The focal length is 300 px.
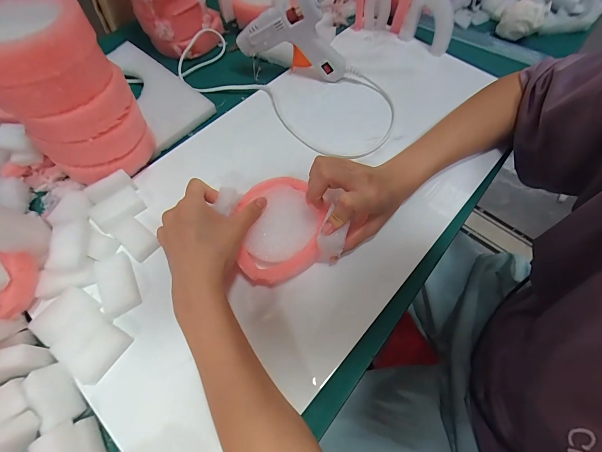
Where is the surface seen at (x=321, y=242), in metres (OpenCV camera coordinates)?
(0.018, 0.015, 0.263)

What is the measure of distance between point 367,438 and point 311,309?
190 millimetres

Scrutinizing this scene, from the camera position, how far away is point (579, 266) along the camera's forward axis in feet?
0.907

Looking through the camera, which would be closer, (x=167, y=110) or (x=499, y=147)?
(x=499, y=147)

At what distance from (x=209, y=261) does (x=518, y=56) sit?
550 millimetres

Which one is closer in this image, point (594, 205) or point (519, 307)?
point (594, 205)

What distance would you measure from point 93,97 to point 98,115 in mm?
15

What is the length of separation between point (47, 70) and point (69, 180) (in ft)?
0.451

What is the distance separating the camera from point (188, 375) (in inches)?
10.09

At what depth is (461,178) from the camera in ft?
1.149

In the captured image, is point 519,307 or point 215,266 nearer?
point 215,266

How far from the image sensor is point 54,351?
251 mm

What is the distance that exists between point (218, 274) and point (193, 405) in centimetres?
11.2

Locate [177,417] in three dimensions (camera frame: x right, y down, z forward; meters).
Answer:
(-0.099, 0.153, 0.241)

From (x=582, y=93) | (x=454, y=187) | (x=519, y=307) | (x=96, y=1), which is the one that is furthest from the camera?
(x=96, y=1)

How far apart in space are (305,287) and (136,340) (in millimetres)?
157

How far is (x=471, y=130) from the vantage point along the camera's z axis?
330 mm

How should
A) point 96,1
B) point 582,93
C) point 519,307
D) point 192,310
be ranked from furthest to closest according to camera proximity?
point 96,1 > point 519,307 > point 582,93 > point 192,310

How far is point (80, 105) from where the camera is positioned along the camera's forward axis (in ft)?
0.857

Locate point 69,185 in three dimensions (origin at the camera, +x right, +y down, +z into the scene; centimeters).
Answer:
(-25.1, -4.4, 32.8)

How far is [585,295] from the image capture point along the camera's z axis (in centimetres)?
24.9

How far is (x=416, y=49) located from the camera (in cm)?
45.1

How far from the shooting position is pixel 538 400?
263mm
